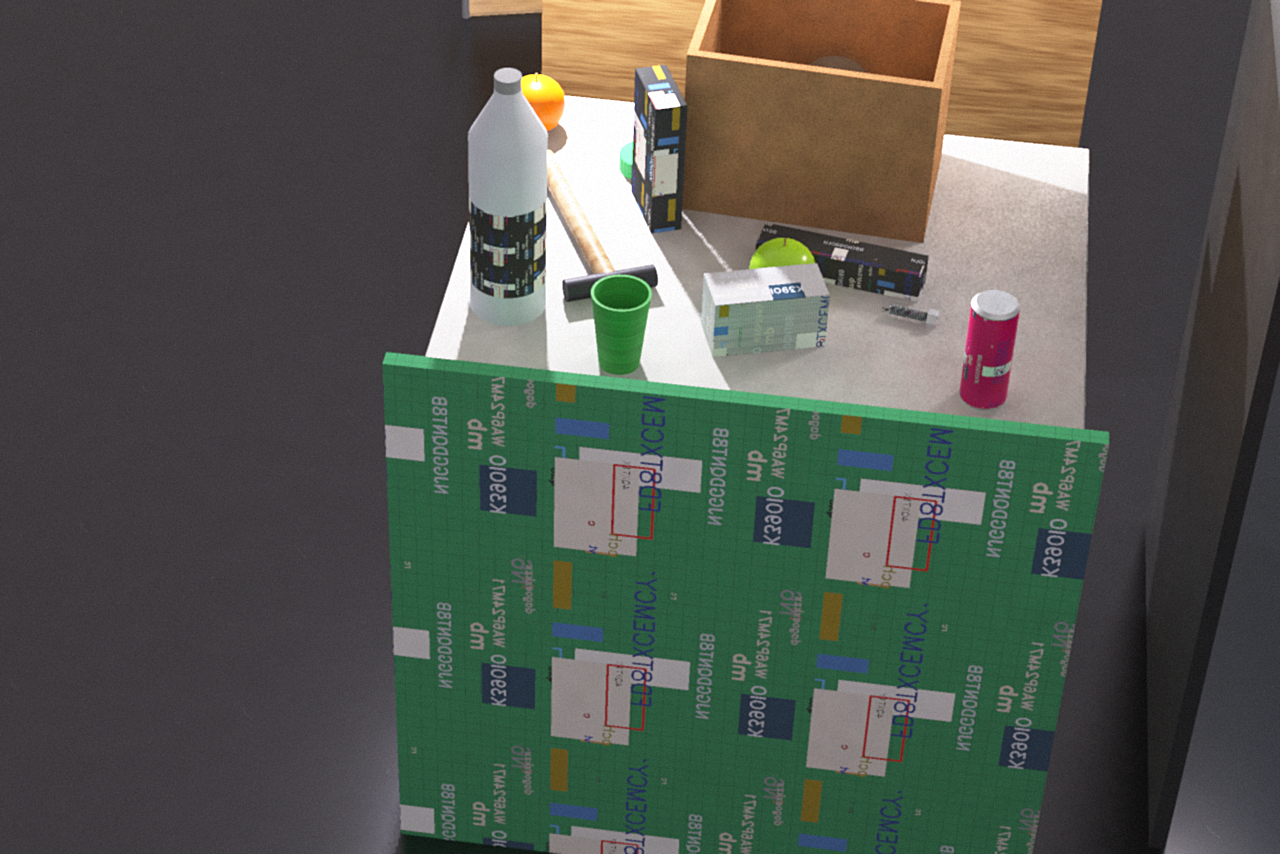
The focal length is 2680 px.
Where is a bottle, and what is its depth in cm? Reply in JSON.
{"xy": [508, 207], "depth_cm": 297.8}
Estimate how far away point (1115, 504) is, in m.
3.83
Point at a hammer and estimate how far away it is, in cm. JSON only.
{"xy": [586, 240], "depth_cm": 317.7}
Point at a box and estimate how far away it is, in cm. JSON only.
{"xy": [858, 262], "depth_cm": 313.6}
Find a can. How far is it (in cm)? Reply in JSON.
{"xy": [989, 349], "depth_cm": 293.5}
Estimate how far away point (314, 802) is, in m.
3.35
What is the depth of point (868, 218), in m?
3.23
